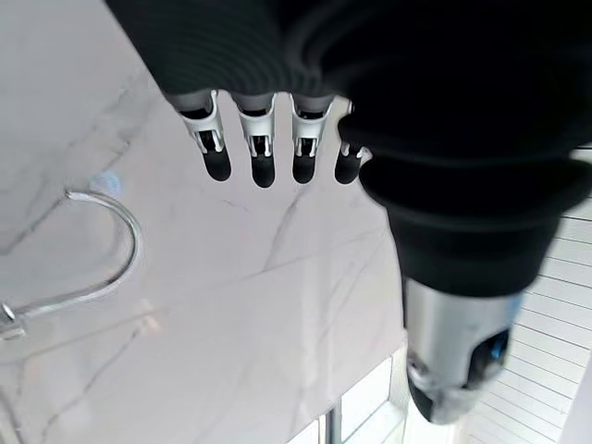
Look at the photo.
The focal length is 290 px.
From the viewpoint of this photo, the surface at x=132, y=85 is 23.7 inches away.
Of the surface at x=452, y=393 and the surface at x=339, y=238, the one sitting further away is the surface at x=339, y=238.
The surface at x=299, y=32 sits 2.3 inches from the camera.
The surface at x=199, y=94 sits 4.0 inches from the camera.
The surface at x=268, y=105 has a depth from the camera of 5.1 inches.
